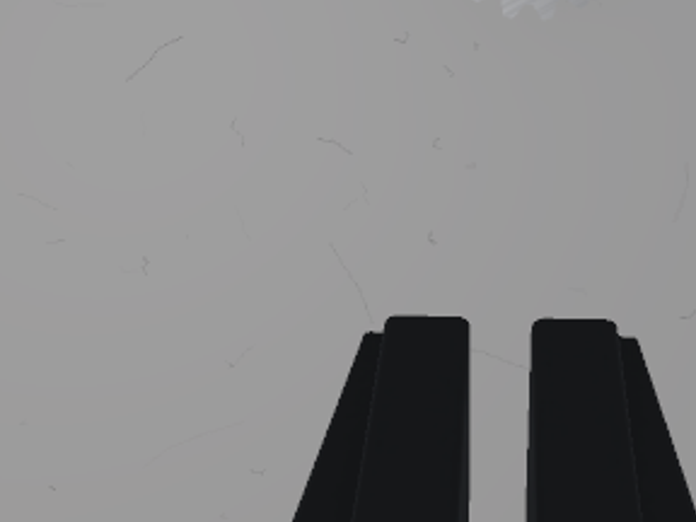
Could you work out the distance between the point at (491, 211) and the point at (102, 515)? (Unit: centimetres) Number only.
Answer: 10.1
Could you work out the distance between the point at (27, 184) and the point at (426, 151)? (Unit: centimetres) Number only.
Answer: 6.9
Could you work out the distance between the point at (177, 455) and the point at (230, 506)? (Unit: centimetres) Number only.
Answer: 1.5
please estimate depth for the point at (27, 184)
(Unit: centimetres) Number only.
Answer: 22.8
